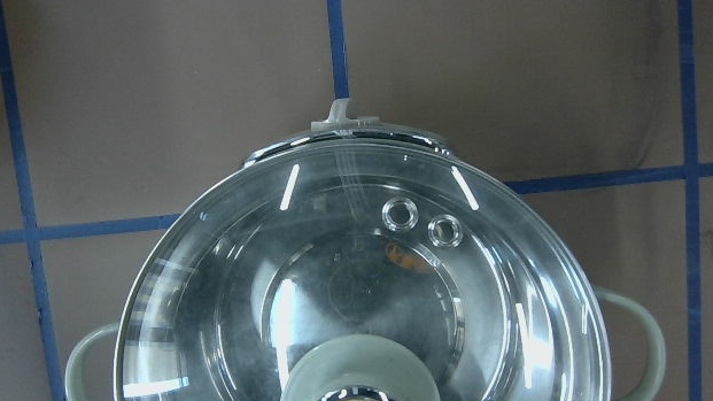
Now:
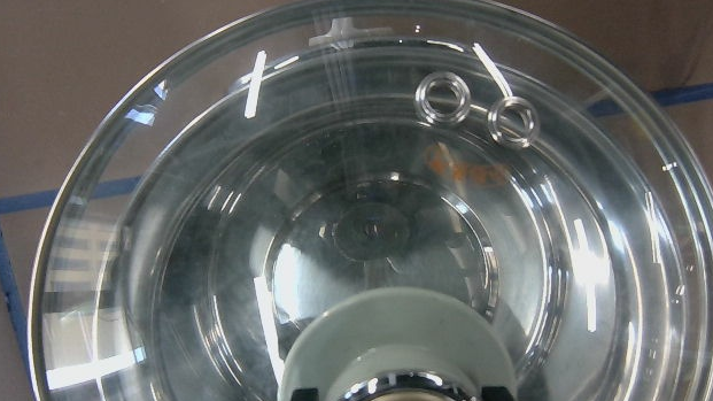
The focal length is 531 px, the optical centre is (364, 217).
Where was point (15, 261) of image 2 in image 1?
[50, 282]
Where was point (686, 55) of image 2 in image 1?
[639, 142]
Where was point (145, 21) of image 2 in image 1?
[180, 88]
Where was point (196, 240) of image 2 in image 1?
[207, 278]
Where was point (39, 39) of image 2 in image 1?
[91, 97]
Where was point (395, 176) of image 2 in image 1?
[375, 234]
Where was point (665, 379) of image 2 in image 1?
out of view
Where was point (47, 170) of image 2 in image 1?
[86, 206]
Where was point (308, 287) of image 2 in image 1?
[296, 323]
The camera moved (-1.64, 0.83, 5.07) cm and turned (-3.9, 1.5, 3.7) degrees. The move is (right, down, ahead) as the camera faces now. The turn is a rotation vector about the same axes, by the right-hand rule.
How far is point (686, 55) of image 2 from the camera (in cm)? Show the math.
Same point in image 1: (639, 142)
Lens distortion: small
Without the rotation = (639, 142) rotated by (3.9, -1.5, -3.7) degrees = (619, 89)
Shift in x = 619 - 686 = -67 px
Pixels from centre = 619 - 364 = 255 px
Depth = (focal length · move right - pixels from centre · move ahead) / shift = (531 · (-1.64) - 255 · 5.07) / (-67) = (-870.84 - 1292.85) / (-67) = -2163.69 / (-67) = 32.3 cm
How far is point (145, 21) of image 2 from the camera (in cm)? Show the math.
Same point in image 1: (180, 88)
Lens distortion: small
Without the rotation = (180, 88) rotated by (3.9, -1.5, -3.7) degrees = (151, 61)
Shift in y = 61 - 21 = 40 px
Pixels from centre = 61 - 217 = -156 px
Depth = (focal length · move down - pixels from centre · move ahead) / shift = (531 · 0.83 - (-156) · 5.07) / 40 = (440.73 - (-790.92)) / 40 = 1231.65 / 40 = 30.8 cm
